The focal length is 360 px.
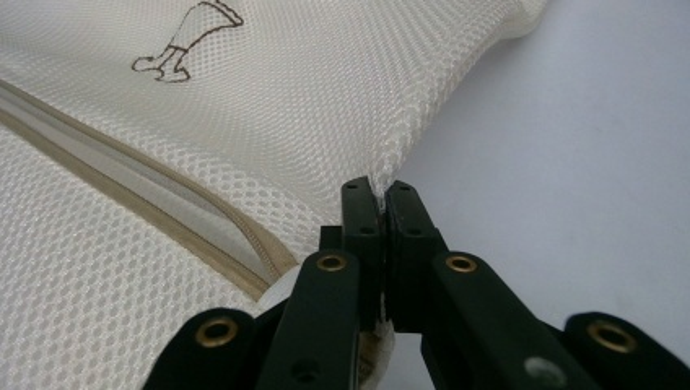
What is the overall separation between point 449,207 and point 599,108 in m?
0.119

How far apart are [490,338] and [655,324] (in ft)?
0.471

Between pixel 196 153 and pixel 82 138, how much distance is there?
0.234 feet

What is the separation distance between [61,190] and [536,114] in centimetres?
24.3

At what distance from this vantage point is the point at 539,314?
148 mm

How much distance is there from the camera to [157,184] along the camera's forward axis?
14.1cm

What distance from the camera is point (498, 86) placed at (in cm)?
22.0

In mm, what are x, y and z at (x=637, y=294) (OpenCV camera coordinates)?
(126, 43, 151)

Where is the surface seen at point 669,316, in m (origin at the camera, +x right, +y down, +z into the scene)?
(0.135, 0.050, 0.146)

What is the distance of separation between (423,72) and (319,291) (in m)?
0.124

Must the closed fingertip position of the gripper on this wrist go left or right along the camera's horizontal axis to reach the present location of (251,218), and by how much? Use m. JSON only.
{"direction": "left", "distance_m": 0.039}

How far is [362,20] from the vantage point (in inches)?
7.74

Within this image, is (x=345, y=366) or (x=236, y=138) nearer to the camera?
(x=345, y=366)

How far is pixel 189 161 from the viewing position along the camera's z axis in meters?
0.136

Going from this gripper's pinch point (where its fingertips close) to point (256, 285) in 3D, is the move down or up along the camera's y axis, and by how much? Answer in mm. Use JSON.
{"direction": "down", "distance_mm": 20}

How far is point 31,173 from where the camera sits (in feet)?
0.522

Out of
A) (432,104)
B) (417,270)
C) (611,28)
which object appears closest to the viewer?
(417,270)

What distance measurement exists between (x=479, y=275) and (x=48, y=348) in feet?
0.378

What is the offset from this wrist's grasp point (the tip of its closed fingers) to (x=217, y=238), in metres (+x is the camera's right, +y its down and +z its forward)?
(-0.052, 0.008, 0.006)

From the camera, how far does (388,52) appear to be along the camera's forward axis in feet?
0.583

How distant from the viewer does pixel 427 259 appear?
0.253 ft

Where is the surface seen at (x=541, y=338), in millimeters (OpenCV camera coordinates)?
(29, 21, 52)

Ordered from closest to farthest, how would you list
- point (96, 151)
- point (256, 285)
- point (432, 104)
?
point (256, 285)
point (432, 104)
point (96, 151)

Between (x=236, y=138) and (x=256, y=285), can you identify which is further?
(x=236, y=138)

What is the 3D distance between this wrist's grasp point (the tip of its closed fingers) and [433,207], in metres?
0.073

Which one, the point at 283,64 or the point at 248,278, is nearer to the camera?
the point at 248,278

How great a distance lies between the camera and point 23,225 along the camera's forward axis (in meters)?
0.139
